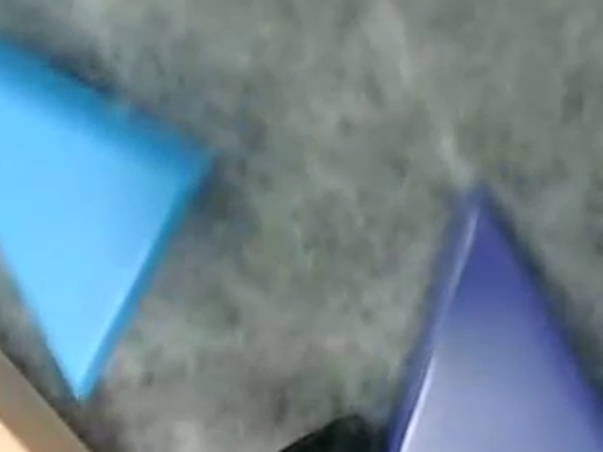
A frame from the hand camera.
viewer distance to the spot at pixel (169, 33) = 96 millimetres
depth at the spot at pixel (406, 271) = 103 millimetres
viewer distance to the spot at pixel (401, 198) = 100 millimetres
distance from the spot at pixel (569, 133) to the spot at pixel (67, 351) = 63 millimetres
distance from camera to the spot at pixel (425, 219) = 100 millimetres
